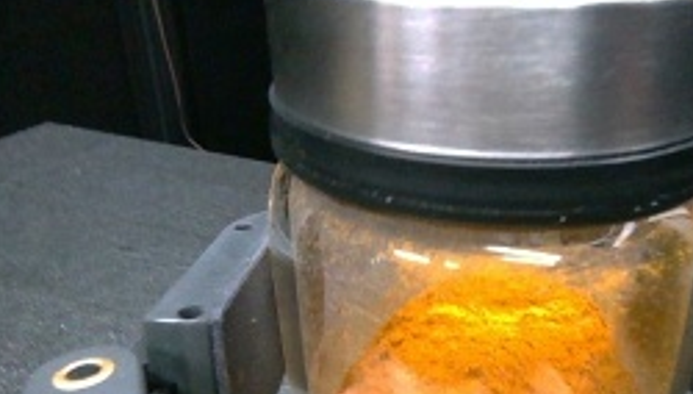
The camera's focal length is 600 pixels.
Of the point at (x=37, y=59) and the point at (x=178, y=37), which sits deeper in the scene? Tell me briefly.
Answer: That's the point at (x=178, y=37).
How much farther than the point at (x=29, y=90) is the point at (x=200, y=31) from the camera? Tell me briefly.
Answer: Something like 0.7 ft.
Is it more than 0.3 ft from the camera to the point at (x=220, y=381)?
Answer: no
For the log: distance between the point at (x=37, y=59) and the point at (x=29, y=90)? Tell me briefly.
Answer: That's roughly 0.2 ft.
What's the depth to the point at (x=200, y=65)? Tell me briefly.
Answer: About 4.6 ft from the camera.
